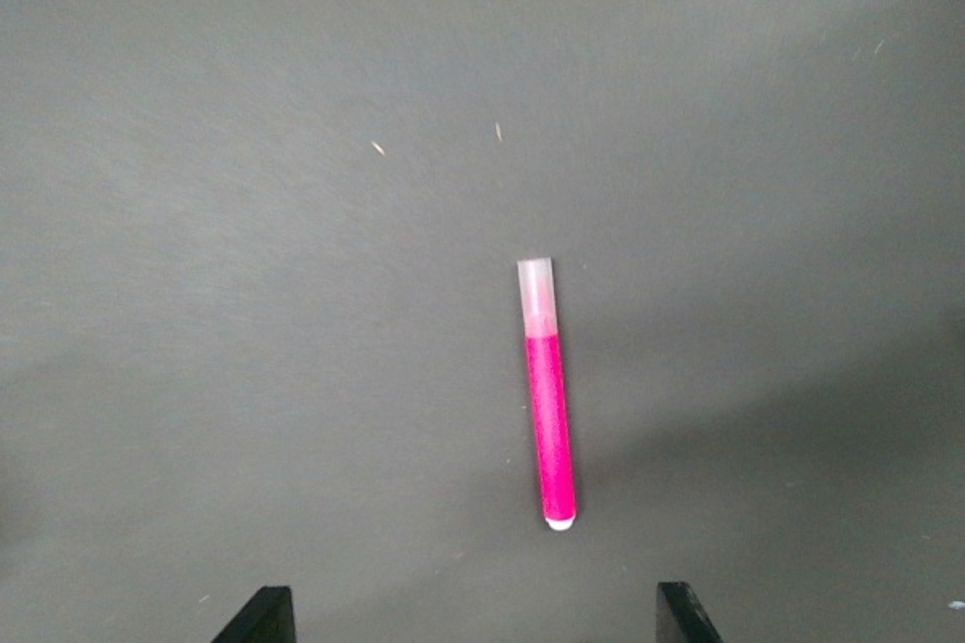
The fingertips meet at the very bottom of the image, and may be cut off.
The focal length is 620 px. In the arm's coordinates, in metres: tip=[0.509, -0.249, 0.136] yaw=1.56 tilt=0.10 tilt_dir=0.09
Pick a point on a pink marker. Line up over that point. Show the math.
Pink marker: at (535, 271)
Spot straight below the gripper: (493, 459)
Offset right in the picture ≈ 0.022 m
Offset up in the picture ≈ 0.092 m
Picture right, in the arm's axes = (cos(yaw), sin(yaw)) = (cos(1.56), sin(1.56)) = (0.011, 1.000)
Picture up, in the arm's axes = (-sin(yaw), cos(yaw)) = (-1.000, 0.011)
Move = offset right * picture right + offset up * picture up = 0.022 * (0.011, 1.000) + 0.092 * (-1.000, 0.011) = (-0.092, 0.023) m
Target = tip + move = (0.509, -0.249) + (-0.092, 0.023) = (0.417, -0.226) m
Distance to move = sqrt((-0.092)^2 + 0.023^2) = 0.095 m
Lined up already (within 0.02 m)? 0.095 >= 0.02, so no
